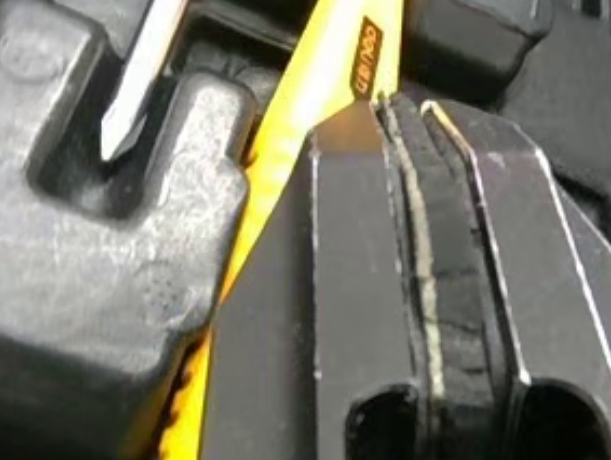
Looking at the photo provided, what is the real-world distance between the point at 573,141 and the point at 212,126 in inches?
2.49

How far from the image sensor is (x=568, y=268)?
2.44 inches

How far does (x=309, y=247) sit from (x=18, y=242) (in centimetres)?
3.1

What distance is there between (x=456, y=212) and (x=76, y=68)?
4.6cm

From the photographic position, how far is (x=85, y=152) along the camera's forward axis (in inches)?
3.57

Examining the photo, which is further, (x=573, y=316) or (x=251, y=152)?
(x=251, y=152)

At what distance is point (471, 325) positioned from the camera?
60 millimetres

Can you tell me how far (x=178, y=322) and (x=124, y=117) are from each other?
0.083 ft

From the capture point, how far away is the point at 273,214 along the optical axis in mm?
69

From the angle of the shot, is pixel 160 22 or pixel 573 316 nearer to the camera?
pixel 573 316

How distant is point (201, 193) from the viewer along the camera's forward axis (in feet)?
0.287

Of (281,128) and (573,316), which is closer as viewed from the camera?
(573,316)

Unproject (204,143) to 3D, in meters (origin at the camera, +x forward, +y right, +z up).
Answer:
(0.090, -0.011, 0.009)

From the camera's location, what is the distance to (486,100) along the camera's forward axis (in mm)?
122

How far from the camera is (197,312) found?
0.082 metres

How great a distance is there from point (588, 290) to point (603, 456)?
0.013 meters

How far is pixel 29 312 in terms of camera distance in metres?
0.078

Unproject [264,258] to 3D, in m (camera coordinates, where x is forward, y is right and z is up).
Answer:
(0.065, -0.003, -0.002)

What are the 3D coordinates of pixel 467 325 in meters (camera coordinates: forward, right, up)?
(0.060, 0.012, -0.007)

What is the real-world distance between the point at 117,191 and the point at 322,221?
0.032 meters

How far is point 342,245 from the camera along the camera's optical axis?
6.4 cm
